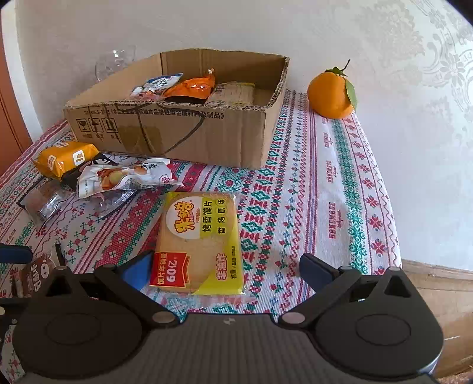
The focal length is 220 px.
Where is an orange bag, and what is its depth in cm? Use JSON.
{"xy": [199, 87], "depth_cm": 29.5}
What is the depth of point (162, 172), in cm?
18.8
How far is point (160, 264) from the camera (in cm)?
12.8
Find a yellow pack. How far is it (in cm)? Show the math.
Location: (197, 256)
Edges: (156, 243), (239, 243)
Size in the image = 239 − 156 = 83 px
Actual size ≈ 5.4 cm
Distance from the camera = focal length × actual size ÷ size in the image = 220 × 5.4 ÷ 83 = 14.3 cm
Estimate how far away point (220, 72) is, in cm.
35.5
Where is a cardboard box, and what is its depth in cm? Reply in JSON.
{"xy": [227, 136], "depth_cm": 17.7}
